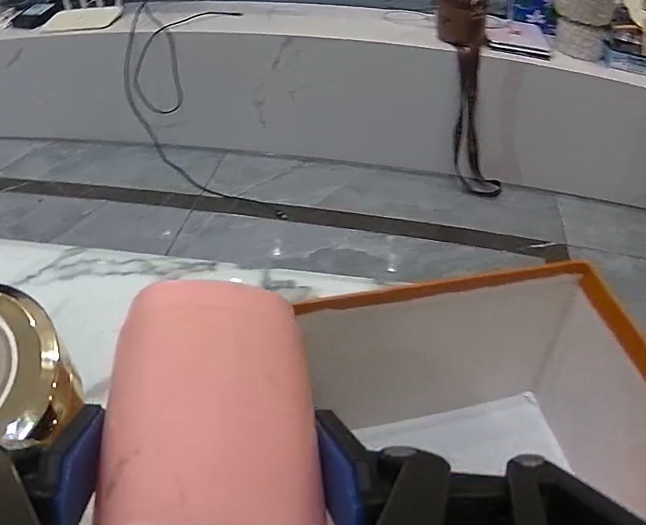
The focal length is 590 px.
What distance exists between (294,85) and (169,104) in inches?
12.22

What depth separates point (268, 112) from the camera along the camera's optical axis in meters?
1.34

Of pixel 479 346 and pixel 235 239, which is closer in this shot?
pixel 479 346

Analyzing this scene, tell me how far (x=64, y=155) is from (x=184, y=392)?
1492mm

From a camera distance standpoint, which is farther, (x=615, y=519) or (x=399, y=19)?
(x=399, y=19)

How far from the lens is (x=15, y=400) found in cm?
13.3

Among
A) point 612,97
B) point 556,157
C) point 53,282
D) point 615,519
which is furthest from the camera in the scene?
point 556,157

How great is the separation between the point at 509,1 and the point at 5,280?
130.0 cm

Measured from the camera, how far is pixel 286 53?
4.075 ft

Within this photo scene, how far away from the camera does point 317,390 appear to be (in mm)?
320

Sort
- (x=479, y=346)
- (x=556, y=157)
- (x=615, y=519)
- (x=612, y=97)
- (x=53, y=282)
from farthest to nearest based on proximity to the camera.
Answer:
(x=556, y=157) → (x=612, y=97) → (x=53, y=282) → (x=479, y=346) → (x=615, y=519)

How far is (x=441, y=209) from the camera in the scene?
126.3 cm

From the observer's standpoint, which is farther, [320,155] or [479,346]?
[320,155]

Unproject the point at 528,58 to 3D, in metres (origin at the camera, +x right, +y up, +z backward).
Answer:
(0.449, 0.425, -1.172)

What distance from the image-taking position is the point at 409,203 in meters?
1.28

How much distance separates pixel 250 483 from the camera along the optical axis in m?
0.11

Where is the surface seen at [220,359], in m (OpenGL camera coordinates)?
(-0.021, -0.020, -0.124)

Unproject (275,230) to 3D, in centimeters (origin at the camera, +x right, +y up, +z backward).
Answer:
(-9.4, 6.4, -119.6)

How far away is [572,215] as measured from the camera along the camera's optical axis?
1.27m

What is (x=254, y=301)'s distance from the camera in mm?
141

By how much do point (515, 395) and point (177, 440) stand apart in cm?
31.6

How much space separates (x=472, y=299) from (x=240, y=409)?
214 mm

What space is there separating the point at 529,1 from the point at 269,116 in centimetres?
69.6
